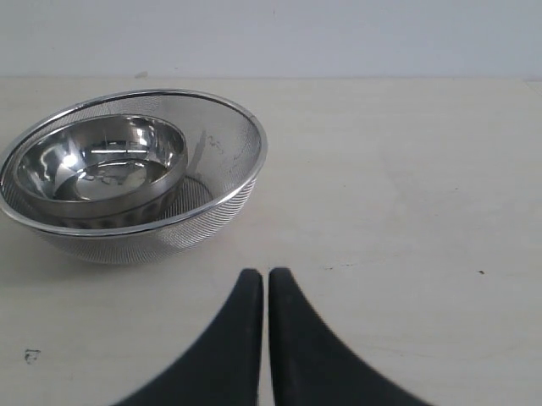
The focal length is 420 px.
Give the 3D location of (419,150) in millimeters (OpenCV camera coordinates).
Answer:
(175, -41, 491)

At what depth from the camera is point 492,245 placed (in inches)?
14.28

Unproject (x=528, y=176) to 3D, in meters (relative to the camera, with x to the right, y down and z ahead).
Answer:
(0.274, -0.009, 0.447)

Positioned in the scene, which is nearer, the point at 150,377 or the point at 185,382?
the point at 185,382

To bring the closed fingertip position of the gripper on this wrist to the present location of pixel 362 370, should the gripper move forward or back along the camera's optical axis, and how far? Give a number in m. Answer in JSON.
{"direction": "back", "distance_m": 0.051}

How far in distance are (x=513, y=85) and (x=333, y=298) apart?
517 millimetres

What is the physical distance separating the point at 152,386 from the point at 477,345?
0.28 meters

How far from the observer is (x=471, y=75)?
65.9 centimetres

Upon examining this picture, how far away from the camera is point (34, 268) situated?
345 millimetres

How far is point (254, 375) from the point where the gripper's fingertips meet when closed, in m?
0.05

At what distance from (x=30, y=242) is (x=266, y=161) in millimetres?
242

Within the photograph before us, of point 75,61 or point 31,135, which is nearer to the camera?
point 31,135

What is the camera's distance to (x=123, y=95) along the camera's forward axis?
0.44 metres

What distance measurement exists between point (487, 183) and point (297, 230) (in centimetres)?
21.3

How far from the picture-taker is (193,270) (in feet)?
1.12

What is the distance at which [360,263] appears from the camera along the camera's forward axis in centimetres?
34.7

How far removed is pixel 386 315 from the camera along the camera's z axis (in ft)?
1.00

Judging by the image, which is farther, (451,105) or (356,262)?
(451,105)

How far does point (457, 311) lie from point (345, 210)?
13.4 cm

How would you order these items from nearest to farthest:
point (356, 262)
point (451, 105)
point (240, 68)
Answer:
point (356, 262) < point (451, 105) < point (240, 68)

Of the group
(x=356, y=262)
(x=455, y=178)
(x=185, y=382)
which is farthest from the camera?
(x=455, y=178)

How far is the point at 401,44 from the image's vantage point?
0.63 meters

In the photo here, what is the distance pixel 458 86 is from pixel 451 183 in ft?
0.89

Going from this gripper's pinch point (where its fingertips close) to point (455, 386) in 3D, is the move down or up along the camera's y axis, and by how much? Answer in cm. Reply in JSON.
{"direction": "down", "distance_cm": 9.4}

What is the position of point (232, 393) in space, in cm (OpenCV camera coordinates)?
(-0.5, 3.0, 6.1)

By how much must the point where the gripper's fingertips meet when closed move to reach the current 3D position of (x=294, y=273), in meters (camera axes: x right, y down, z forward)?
(0.020, 0.040, 0.218)

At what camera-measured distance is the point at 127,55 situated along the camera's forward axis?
2.174ft
